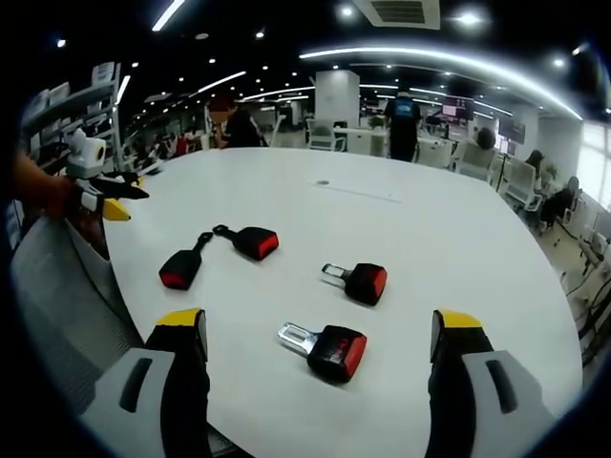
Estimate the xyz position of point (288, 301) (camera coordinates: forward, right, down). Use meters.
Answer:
(0.252, -0.030, 0.101)

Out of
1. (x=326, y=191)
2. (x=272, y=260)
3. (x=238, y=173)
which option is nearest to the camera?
(x=272, y=260)

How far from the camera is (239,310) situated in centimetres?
23.4

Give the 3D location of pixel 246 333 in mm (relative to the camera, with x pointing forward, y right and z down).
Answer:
(205, -77, 129)

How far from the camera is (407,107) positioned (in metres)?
2.248

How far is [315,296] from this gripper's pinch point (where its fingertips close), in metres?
0.137

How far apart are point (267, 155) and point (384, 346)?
1.221 m

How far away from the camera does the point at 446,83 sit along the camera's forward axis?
10.898ft

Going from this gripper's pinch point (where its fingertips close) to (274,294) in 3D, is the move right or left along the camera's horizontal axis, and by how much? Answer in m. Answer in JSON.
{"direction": "left", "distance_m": 0.055}

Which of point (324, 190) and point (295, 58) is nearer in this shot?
point (324, 190)

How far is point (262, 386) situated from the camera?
14.7 cm

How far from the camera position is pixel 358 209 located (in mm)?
486

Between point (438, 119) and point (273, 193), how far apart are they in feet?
13.054

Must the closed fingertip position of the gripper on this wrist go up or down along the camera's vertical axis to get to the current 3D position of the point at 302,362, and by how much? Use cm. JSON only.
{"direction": "down", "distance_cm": 8.2}

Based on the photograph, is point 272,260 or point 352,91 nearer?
point 272,260

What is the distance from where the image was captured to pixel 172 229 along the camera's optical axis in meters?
0.419

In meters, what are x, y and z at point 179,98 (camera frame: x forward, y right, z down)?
(4.279, -4.076, -3.878)

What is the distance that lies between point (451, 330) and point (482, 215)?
0.606m

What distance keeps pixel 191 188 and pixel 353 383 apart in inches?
32.20

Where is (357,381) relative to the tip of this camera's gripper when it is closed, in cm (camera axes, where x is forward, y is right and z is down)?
(2.7, 4.2, 9.4)

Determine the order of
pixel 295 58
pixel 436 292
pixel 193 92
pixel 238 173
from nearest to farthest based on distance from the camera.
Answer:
1. pixel 436 292
2. pixel 238 173
3. pixel 295 58
4. pixel 193 92

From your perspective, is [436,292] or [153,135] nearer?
[436,292]

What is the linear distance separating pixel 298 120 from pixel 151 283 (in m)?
5.884

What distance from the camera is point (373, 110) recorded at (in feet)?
15.752

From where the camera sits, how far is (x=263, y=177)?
29.15 inches

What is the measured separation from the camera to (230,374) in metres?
0.155

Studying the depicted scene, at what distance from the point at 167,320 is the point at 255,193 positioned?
55.5 centimetres
